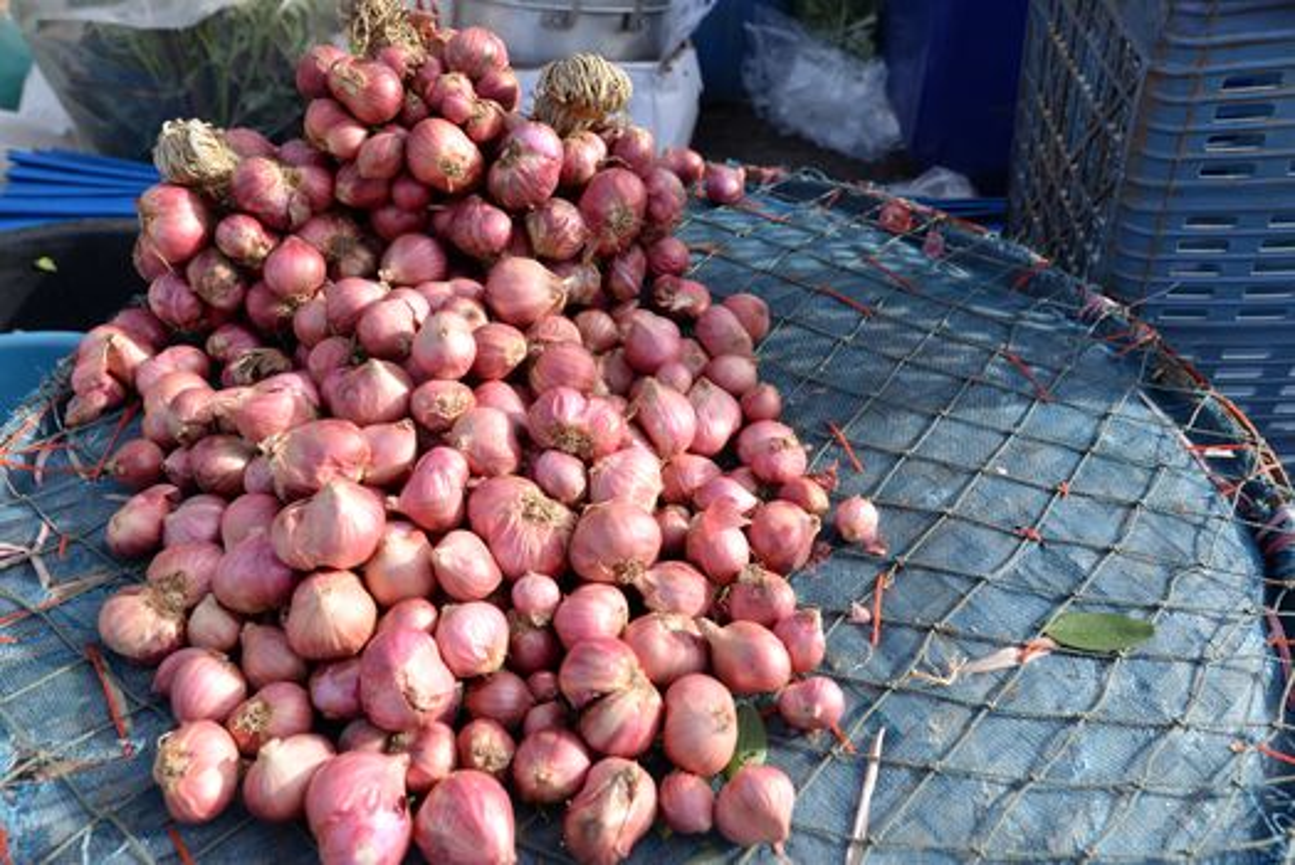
lens-to-green leaf at pixel (1098, 631) distance = 0.66 m
the spot at (238, 693) z distance from camera = 0.61 m
the green leaf at pixel (1098, 631) to the red onion at pixel (329, 527) dist = 0.30 m
